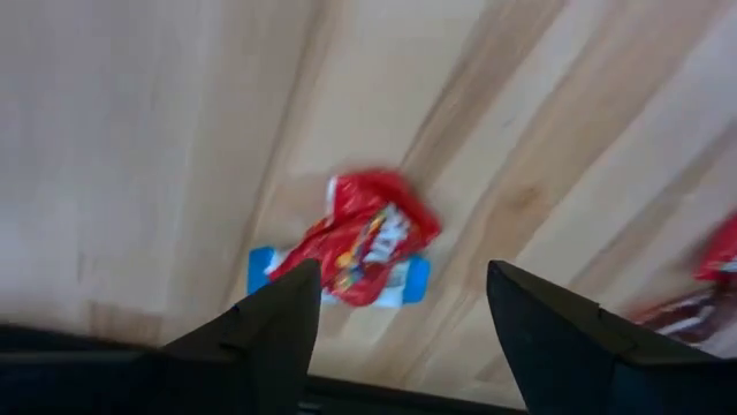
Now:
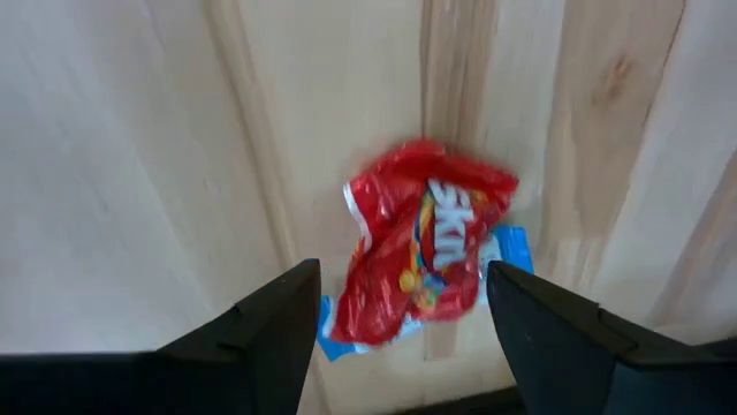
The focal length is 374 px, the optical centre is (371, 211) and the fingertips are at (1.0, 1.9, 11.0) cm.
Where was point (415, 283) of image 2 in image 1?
[346, 265]
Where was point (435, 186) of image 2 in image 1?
[391, 207]
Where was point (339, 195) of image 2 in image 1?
[323, 181]
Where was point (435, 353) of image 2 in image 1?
[324, 329]
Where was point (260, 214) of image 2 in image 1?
[261, 166]
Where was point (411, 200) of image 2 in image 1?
[371, 208]
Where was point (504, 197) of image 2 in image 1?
[429, 237]
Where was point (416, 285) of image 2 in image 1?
[346, 267]
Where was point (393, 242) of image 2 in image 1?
[346, 230]
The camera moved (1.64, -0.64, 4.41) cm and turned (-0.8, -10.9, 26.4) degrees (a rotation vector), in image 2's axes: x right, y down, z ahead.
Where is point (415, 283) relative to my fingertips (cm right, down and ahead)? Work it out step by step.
In image 1: (346, 265)
Lens distortion: small
Without the rotation = (346, 265) rotated by (0.8, 10.9, -26.4) degrees = (441, 250)
Shift in y = 250 - 283 = -33 px
Pixels from centre = 250 - 211 = 39 px
Depth = (focal length · move down - pixels from centre · move ahead) / shift = (374 · (-0.64) - 39 · 4.41) / (-33) = (-239.36 - 171.99) / (-33) = -411.35 / (-33) = 12.5 cm
Right of the camera = (x - centre x) · depth / focal length = (415 - 371) · 12.5 / 374 = 1.5 cm
Down from the camera = (y - centre y) · depth / focal length = (283 - 211) · 12.5 / 374 = 2.4 cm
From the fingertips = (right, down, depth) - fingertips = (1.5, 2.4, 12.5) - (1.0, 1.9, 11.0) = (0.5, 0.5, 1.5) cm
Would closing now pinch that exact spot? maybe
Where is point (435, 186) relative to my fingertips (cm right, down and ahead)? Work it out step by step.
In image 1: (391, 207)
Lens distortion: small
Without the rotation = (391, 207) rotated by (0.8, 10.9, -26.4) degrees = (456, 177)
Shift in x = 456 - 435 = 21 px
Pixels from centre = 456 - 371 = 85 px
Depth = (focal length · move right - pixels from centre · move ahead) / shift = (374 · 1.64 - 85 · 4.41) / 21 = (613.36 - 374.85) / 21 = 238.51 / 21 = 11.4 cm
Right of the camera = (x - centre x) · depth / focal length = (435 - 371) · 11.4 / 374 = 2.0 cm
Down from the camera = (y - centre y) · depth / focal length = (186 - 211) · 11.4 / 374 = -0.8 cm
From the fingertips = (right, down, depth) - fingertips = (2.0, -0.8, 11.4) - (1.0, 1.9, 11.0) = (1.0, -2.7, 0.4) cm
Would closing now pinch that exact spot? no
